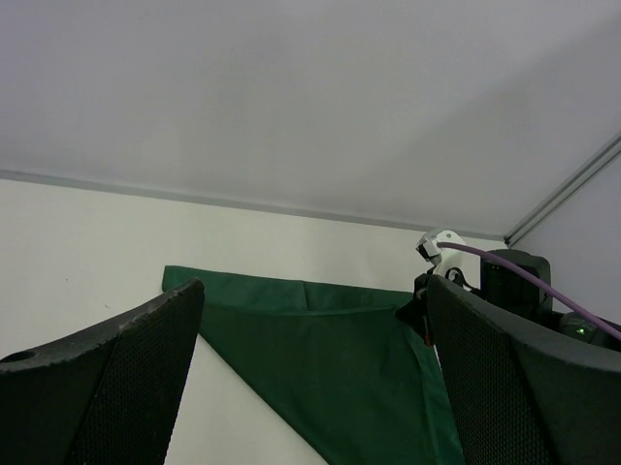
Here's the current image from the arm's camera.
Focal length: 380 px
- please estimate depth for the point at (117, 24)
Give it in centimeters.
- Around 49.6 cm.
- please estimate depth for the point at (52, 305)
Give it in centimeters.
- Around 52.4 cm.
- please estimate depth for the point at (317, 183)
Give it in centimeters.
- Around 78.2 cm.
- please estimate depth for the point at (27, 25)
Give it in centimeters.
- Around 48.1 cm.
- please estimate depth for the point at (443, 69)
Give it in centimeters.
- Around 62.7 cm.
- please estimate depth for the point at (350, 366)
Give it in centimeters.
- Around 61.7 cm.
